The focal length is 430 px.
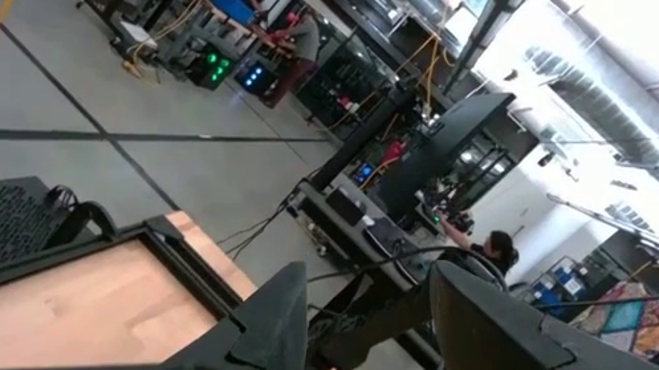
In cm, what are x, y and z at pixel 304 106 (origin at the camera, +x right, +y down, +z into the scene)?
(-31.4, -97.8, 543.8)

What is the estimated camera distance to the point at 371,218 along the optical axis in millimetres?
1290

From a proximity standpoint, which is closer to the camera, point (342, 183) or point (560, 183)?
point (342, 183)

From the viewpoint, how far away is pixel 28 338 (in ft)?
1.50

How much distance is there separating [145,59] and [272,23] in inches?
62.65

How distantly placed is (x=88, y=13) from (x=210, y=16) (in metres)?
1.18

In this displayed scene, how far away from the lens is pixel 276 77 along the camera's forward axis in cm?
536.1

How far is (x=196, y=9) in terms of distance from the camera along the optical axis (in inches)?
176.47

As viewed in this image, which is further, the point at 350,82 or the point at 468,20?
the point at 350,82

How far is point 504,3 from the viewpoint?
2863 mm

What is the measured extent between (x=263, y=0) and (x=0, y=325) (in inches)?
201.36

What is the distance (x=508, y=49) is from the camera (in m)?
4.44

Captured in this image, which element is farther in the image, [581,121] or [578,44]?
[581,121]

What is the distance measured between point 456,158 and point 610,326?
11.668 feet

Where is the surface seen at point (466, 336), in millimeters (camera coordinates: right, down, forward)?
(27, 29, 82)

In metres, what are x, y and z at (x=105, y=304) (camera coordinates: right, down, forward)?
(-0.300, 0.160, 0.568)

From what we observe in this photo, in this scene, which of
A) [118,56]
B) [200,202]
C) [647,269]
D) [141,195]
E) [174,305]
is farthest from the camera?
[647,269]

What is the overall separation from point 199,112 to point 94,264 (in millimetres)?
3939

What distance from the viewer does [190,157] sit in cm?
336.2

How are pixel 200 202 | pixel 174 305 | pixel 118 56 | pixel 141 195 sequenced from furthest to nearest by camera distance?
pixel 118 56, pixel 200 202, pixel 141 195, pixel 174 305

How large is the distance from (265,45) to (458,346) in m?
5.56

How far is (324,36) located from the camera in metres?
5.22

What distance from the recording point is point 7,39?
269.8 centimetres
